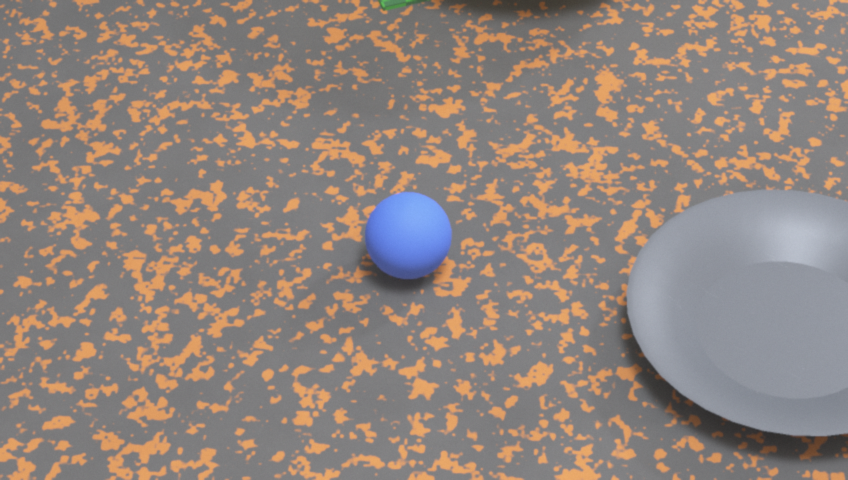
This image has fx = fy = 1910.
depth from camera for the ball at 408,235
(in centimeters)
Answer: ~85.6 centimetres
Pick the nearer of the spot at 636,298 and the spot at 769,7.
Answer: the spot at 636,298
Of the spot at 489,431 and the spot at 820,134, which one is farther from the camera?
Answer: the spot at 820,134
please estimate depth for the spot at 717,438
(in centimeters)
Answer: ~81.8 centimetres
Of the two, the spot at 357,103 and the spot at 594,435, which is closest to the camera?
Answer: the spot at 594,435
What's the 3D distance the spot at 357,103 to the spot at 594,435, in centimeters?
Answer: ~23.9 centimetres
